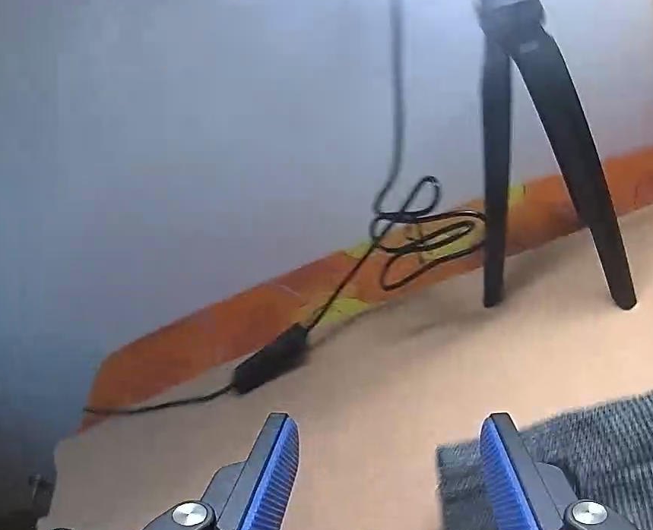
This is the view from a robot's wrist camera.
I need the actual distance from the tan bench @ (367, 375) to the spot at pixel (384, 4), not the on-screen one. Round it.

22 centimetres

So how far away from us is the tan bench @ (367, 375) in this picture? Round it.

26 centimetres

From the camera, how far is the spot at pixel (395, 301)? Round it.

29 centimetres

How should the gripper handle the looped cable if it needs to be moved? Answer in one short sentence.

Lift it gently by a loose loop, without pulling it tight or tugging on the box it runs into.

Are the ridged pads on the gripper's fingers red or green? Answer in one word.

Blue

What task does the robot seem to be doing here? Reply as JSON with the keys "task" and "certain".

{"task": "possibly approaching the dark grey fabric to pick it up or fold it", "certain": false}

